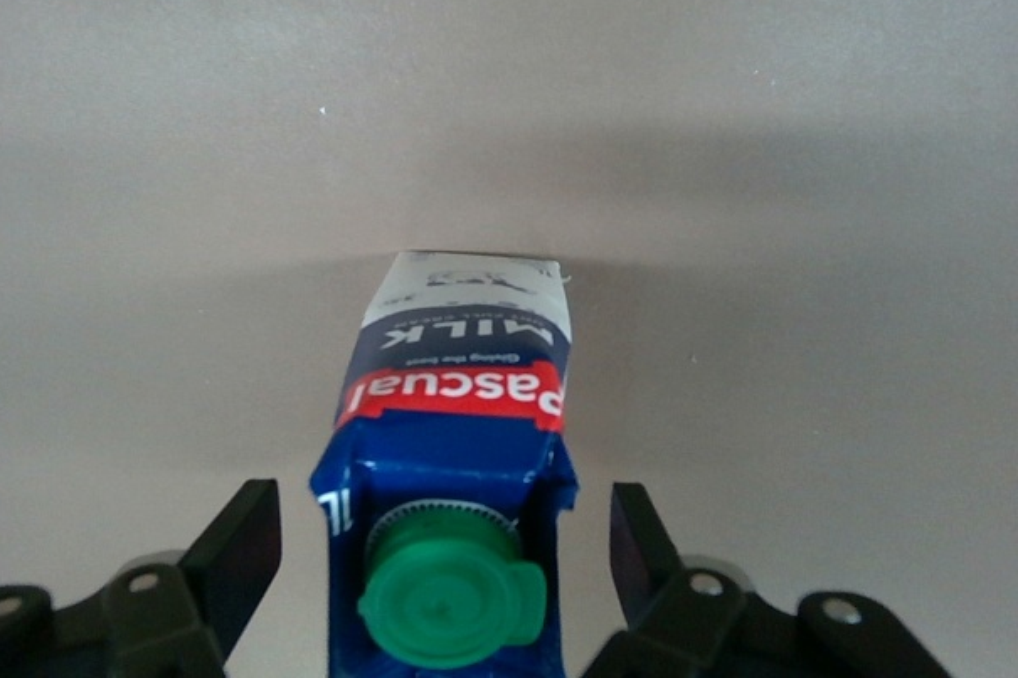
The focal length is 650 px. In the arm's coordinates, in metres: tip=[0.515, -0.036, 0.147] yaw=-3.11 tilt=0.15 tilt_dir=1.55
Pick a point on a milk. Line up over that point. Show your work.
Milk: at (453, 409)
Spot straight below the gripper: (443, 528)
Error right in the picture ~ 0.004 m
Error up in the picture ~ 0.041 m
Picture right, in the arm's axes = (cos(yaw), sin(yaw)) = (cos(-3.11), sin(-3.11)) = (-1.000, -0.032)
Picture up, in the arm's axes = (-sin(yaw), cos(yaw)) = (0.032, -1.000)
Move = error right * picture right + error up * picture up = 0.004 * (-1.000, -0.032) + 0.041 * (0.032, -1.000) = (-0.003, -0.041) m
Goal = tip + move = (0.515, -0.036) + (-0.003, -0.041) = (0.512, -0.077) m
Length of the move = sqrt((-0.003)**2 + (-0.041)**2) = 0.041 m
Already lined up (within 0.02 m)? 0.041 >= 0.02, so no
